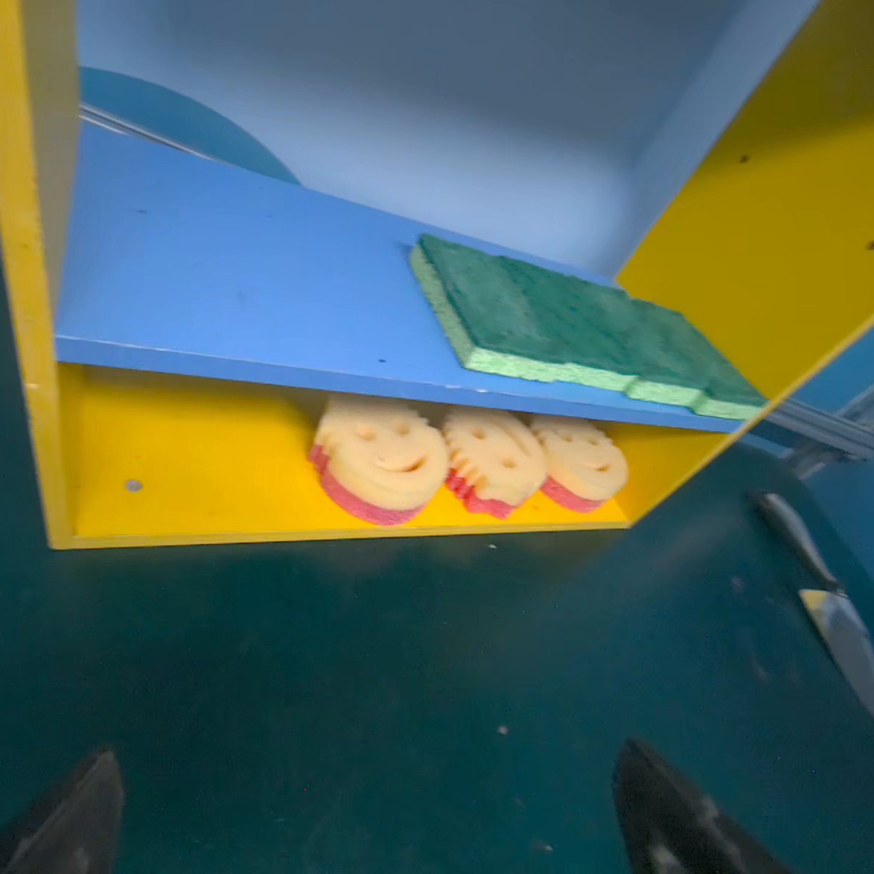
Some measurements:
<question>how far do my fingers have to go to hit the blue board @ (229,274), each way</question>
<answer>Left: 6.7 centimeters, up: 6.4 centimeters and forward: 20.4 centimeters.</answer>
<question>Does the robot need to move its hand up or down, as its camera sees things, to point at the shelved green sponge @ (530,323)?</question>
<answer>Up.</answer>
<question>Does the toothed smiley sponge @ (379,457) lie on the left-hand or right-hand side of the gripper?</question>
<answer>Right.</answer>
<question>Tell me the gap between the fingertips and the pink-backed round sponge @ (365,511).</question>
<answer>Approximately 26.4 centimeters.</answer>
<question>Do I correct left or right to get aligned with the shelved green sponge @ (530,323)?</question>
<answer>Right.</answer>
<question>what is distance of the toothed smiley sponge @ (379,457) to the camera</question>
<answer>Approximately 34.6 centimeters.</answer>
